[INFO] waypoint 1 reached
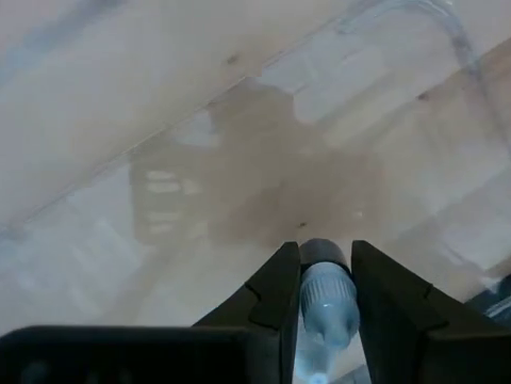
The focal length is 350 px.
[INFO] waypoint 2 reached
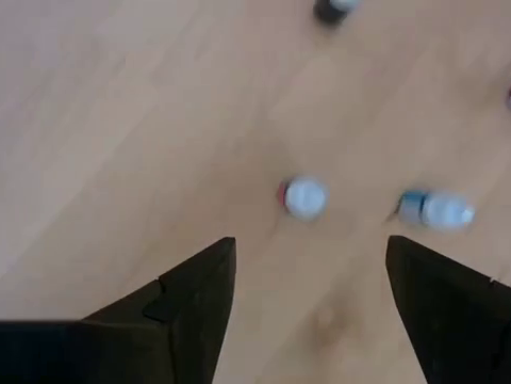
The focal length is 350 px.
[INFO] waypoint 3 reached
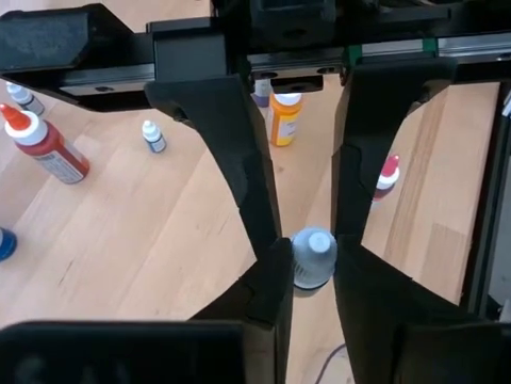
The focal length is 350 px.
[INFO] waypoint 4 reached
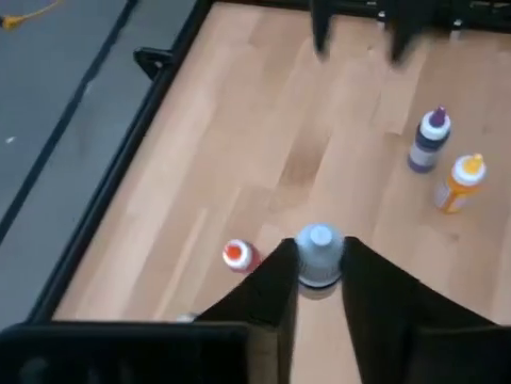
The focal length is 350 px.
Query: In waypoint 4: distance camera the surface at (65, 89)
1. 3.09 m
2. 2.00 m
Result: 2
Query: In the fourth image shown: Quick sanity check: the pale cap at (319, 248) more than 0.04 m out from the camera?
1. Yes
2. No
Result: 1
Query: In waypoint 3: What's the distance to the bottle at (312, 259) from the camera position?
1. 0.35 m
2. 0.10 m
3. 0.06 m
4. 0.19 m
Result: 2
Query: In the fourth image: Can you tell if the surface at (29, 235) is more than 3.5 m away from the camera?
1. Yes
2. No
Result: 2
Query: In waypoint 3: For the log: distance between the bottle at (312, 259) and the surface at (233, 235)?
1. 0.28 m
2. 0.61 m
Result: 1
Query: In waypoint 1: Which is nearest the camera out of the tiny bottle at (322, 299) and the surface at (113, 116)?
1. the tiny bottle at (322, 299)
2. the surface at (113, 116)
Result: 1
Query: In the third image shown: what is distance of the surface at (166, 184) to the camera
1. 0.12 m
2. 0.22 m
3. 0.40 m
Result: 3
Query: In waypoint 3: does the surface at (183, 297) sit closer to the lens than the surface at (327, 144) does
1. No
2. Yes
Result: 2
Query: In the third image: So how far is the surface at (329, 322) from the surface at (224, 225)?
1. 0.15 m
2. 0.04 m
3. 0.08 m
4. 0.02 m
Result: 1
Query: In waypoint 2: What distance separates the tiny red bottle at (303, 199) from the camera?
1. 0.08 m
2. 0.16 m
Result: 2
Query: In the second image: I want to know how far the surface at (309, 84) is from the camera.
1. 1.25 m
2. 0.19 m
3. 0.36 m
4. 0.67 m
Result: 2
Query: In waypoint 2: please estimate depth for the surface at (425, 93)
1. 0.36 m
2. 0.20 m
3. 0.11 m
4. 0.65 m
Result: 2
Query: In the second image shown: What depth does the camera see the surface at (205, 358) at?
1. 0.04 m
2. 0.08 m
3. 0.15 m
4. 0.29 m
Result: 2
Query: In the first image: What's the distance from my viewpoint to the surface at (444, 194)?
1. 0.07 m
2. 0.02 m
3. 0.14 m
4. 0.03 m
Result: 3
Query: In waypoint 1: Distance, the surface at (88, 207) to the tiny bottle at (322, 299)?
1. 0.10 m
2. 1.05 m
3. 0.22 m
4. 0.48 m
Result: 1
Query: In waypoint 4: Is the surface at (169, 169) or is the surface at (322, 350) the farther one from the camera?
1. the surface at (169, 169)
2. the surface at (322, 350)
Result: 1
